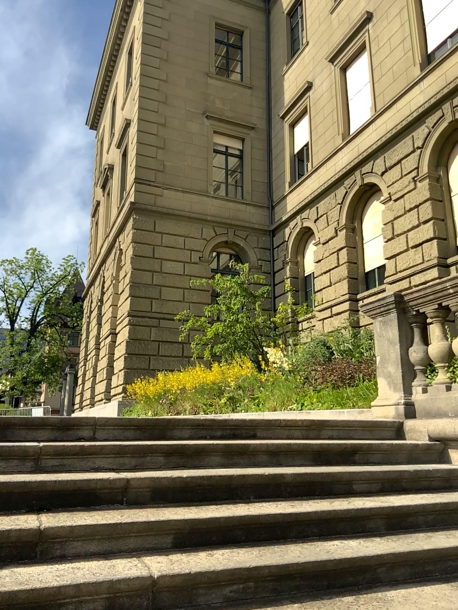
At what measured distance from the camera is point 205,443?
3117mm

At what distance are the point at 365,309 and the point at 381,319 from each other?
0.24 meters

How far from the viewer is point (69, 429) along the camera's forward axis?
10.0 feet

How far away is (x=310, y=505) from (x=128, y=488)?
96 cm

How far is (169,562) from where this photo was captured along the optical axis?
2.06 meters

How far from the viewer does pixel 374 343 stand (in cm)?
471

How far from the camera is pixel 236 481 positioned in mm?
2795

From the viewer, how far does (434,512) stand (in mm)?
2830

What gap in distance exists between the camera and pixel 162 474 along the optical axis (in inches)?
104

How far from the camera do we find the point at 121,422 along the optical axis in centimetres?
323

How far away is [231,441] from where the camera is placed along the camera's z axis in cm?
323

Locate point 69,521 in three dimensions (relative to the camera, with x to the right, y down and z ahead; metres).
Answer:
(-0.68, 0.96, 2.19)

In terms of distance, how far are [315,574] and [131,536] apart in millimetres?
814

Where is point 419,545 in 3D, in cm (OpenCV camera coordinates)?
(90, 116, 238)

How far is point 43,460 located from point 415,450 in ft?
8.18

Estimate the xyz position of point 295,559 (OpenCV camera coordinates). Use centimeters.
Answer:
(29, 112, 217)
